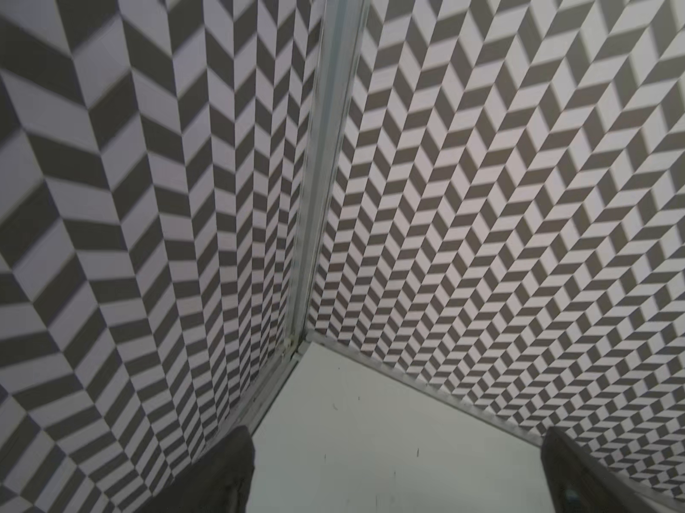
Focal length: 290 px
[INFO] camera range to the spot at pixel <171, 36>: 179 mm.
[INFO] the spot at pixel <248, 342> depth: 456 mm.
[INFO] the spot at pixel <541, 252> compared to the spot at pixel <285, 108>, nearer: The spot at pixel <285, 108>.
